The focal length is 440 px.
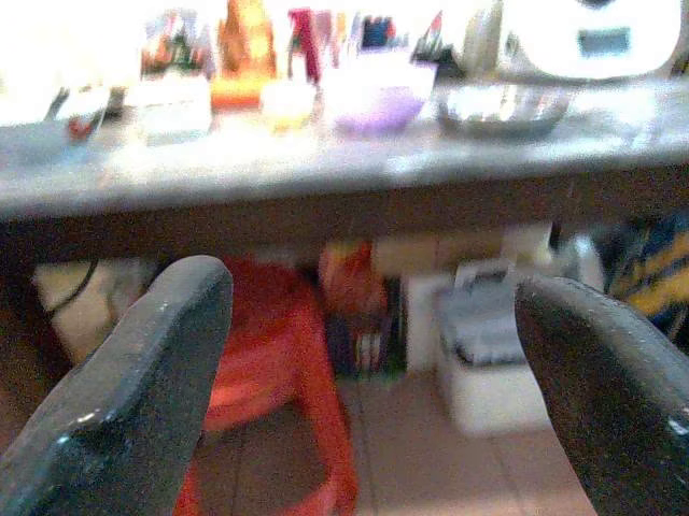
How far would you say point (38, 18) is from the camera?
0.884 metres

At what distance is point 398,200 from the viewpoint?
17.14 inches

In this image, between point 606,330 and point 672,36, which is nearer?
point 606,330

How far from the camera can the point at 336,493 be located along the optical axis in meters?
0.778

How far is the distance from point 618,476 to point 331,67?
27.65 inches

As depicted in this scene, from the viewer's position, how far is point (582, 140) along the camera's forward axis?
0.444m

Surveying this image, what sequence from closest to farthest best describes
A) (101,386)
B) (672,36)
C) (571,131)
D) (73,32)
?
1. (101,386)
2. (571,131)
3. (672,36)
4. (73,32)

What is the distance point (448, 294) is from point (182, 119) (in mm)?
678

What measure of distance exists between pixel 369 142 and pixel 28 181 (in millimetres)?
351

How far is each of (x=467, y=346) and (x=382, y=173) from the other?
559 millimetres

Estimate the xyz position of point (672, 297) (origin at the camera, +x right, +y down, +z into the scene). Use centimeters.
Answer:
(64.6, 7.9, 87.0)

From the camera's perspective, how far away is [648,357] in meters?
0.066

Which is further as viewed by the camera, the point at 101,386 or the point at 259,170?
the point at 259,170

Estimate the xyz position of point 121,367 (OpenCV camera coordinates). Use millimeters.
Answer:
(-32, 15, 61)

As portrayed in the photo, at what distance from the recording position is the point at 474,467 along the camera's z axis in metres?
0.922

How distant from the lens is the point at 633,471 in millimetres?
65

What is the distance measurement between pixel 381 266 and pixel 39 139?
27.53 inches

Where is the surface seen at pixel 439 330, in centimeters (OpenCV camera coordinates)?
(19.6, 15.7, 94.3)

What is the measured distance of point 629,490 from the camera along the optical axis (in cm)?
6.6

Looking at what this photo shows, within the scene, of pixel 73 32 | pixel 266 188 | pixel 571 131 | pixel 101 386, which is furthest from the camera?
pixel 73 32

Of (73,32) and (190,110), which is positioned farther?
(73,32)

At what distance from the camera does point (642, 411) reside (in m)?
0.063

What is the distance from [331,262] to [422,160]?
659mm
